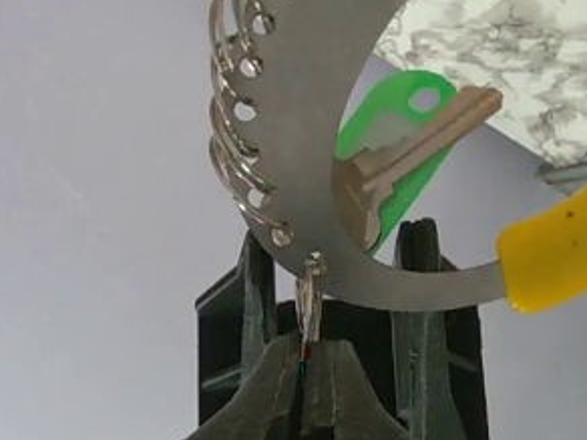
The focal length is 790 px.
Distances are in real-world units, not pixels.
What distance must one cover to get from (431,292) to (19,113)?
1.993 feet

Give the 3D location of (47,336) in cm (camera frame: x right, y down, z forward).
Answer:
(-21.5, 10.3, 70.4)

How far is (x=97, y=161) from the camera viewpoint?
2.339 ft

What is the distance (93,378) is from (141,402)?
48 mm

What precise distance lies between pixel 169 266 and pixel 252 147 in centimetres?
59.4

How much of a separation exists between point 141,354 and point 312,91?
2.019ft

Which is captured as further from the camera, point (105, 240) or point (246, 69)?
point (105, 240)

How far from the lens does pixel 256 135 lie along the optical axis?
13.7 centimetres

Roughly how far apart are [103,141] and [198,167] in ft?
0.279

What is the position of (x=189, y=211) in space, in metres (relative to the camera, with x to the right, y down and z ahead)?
(-0.093, -0.007, 0.725)

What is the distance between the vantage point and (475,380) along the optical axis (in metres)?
0.221

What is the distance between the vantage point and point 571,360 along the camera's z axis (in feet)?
2.582

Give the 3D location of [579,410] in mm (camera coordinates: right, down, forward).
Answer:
(294, 196, 788)

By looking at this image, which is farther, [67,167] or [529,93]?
[67,167]

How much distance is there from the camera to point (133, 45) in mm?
719

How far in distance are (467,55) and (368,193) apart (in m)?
0.481

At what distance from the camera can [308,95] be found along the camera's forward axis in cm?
13.4

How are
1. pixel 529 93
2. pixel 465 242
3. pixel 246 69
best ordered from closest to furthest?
pixel 246 69, pixel 529 93, pixel 465 242

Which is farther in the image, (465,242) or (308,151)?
(465,242)

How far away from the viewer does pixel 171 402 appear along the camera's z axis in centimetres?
72.0

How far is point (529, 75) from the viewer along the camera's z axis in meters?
0.578

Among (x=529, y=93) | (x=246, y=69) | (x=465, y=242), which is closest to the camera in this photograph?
(x=246, y=69)

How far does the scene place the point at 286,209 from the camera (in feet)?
0.478
